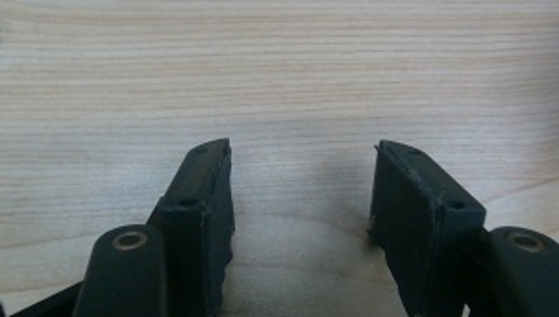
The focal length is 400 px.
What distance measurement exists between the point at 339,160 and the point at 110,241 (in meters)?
0.071

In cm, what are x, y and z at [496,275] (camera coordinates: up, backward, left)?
(-1.8, -6.2, -3.3)

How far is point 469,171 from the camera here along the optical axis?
0.392ft

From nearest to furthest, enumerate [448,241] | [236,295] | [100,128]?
[448,241]
[236,295]
[100,128]

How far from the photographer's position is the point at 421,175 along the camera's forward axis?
7.8 cm

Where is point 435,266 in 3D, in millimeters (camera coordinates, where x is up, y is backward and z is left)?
(-19, -70, -27)

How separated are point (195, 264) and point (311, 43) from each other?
9.5cm

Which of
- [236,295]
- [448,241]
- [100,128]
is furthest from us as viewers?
[100,128]

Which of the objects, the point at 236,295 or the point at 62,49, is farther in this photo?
the point at 62,49

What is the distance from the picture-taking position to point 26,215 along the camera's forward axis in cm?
10.5

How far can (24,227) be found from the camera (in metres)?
0.104

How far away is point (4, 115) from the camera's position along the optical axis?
0.119m

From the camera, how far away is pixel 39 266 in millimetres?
99

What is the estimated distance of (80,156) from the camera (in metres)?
0.114

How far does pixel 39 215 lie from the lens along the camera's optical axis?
10.5 centimetres

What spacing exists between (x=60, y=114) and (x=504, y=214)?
13.4 cm

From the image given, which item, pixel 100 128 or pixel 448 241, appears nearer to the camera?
pixel 448 241

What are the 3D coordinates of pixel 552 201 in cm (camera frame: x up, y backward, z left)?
(-1.2, -11.6, -7.8)

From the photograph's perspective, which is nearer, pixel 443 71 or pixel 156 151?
pixel 156 151

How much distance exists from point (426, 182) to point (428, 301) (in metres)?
0.021

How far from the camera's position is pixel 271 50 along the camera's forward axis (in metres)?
0.138

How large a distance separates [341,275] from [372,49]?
79 mm
